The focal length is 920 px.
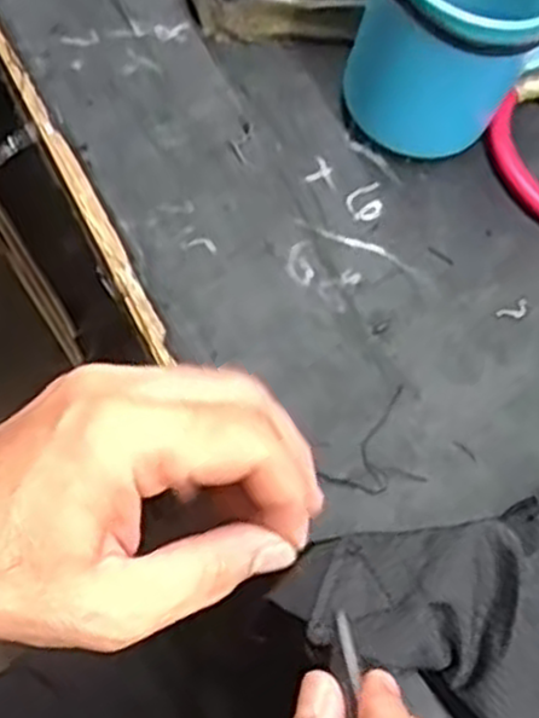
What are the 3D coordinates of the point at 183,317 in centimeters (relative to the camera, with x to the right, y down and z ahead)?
(-3.7, -1.7, 39.6)

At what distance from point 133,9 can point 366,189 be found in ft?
0.463

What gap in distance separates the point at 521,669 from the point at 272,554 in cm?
9.9

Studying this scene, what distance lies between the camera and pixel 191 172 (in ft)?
1.389

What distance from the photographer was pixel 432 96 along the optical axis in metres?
0.418

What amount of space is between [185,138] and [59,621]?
0.238 metres

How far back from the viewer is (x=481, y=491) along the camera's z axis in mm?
378

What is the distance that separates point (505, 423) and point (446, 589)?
0.093m

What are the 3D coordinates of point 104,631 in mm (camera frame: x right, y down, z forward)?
(-52, 86, 281)

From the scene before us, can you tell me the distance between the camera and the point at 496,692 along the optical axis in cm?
32.5

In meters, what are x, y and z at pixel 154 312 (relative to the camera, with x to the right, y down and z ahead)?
(-0.049, -0.019, 0.396)

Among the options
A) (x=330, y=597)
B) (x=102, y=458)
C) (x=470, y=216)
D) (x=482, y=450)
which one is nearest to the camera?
(x=102, y=458)

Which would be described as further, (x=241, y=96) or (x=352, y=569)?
(x=241, y=96)

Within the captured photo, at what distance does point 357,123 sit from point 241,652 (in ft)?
0.830

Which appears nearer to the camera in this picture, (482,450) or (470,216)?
(482,450)

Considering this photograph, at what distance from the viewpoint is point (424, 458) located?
381mm

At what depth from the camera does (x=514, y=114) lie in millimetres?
455

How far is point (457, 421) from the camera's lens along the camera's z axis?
1.280ft

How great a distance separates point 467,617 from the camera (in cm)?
32.7

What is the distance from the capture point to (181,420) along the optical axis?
11.16 inches

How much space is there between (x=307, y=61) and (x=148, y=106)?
0.263 feet

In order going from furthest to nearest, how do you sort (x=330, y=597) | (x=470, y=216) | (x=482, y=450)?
(x=470, y=216)
(x=482, y=450)
(x=330, y=597)
